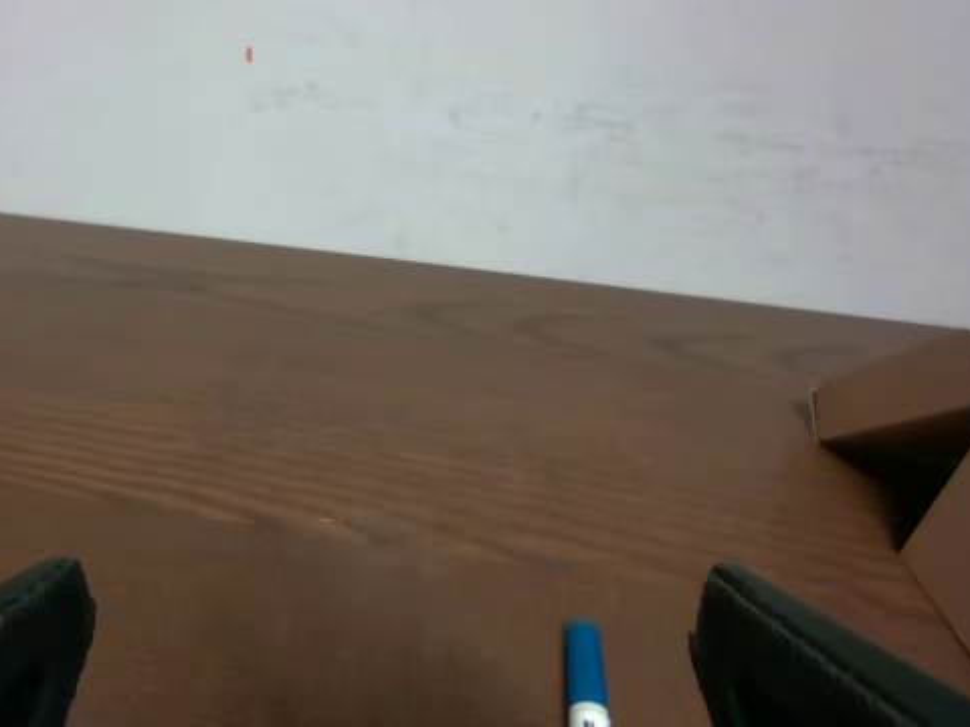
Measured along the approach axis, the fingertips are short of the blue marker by 5 inches.
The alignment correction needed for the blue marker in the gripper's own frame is 3 inches right and 6 inches down.
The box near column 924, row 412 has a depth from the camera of 13 inches.
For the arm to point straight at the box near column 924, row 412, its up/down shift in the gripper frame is 4 inches down.
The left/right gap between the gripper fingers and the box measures 11 inches right.
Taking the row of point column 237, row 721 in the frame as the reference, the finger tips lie above it.
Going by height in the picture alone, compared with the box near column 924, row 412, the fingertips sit lower.
